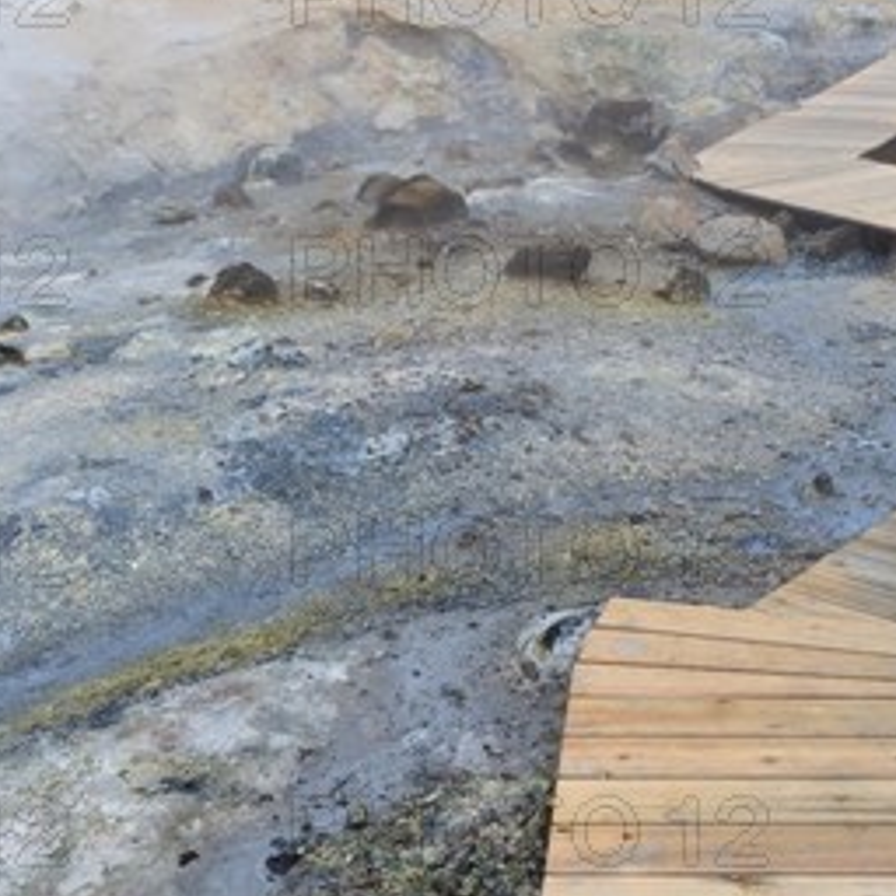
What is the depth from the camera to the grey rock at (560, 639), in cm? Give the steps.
Opposite edges: (574, 607), (539, 680)
True size across the view: about 27.3 cm
Size in the image = sqrt((574 - 539)^2 + (680 - 607)^2) = 81 px
Focal length: about 1490 px
Depth = focal length * true size / size in the image = 1490 * 27.3 / 81 = 502.2 cm
